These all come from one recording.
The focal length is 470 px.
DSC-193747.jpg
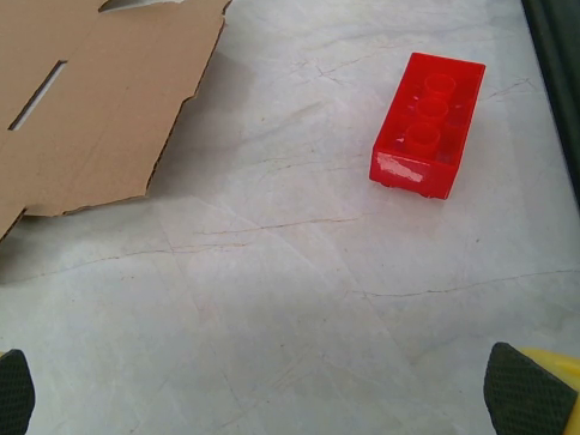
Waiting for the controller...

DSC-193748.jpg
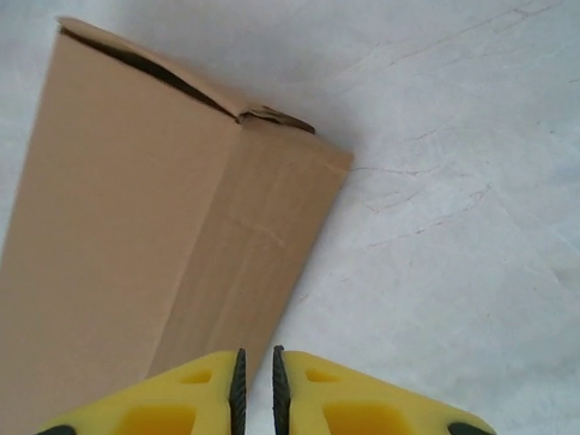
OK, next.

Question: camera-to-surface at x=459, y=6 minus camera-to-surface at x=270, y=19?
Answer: -5.4 cm

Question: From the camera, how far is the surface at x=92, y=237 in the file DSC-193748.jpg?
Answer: 23.5 cm

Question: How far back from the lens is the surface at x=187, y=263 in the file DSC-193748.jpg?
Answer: 19.4 cm

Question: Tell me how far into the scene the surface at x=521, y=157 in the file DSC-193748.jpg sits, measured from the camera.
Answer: 17.2 cm

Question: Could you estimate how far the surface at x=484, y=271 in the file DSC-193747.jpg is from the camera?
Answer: 17.7 cm

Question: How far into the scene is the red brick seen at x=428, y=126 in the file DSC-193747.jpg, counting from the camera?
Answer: 18.8 cm

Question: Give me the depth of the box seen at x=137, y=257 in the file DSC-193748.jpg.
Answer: 21.4 cm

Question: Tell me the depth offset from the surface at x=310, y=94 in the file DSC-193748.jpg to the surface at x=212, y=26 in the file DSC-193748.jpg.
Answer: 3.8 cm

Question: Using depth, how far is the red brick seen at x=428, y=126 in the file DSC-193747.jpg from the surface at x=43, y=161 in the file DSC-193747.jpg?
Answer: 17.0 cm

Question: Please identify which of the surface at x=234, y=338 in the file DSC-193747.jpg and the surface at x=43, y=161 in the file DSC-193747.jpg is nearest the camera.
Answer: the surface at x=234, y=338 in the file DSC-193747.jpg

